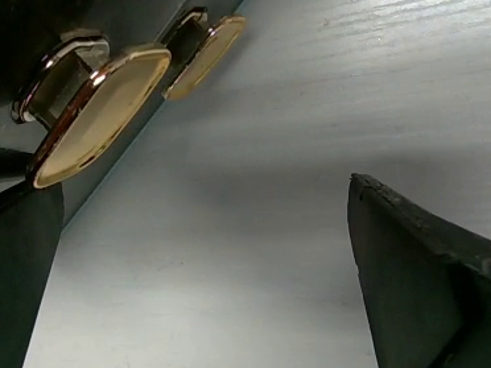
Operator: Does the gold drawer knob at [102, 111] lie on the left-hand or right-hand side of the gripper?
Robot: Left
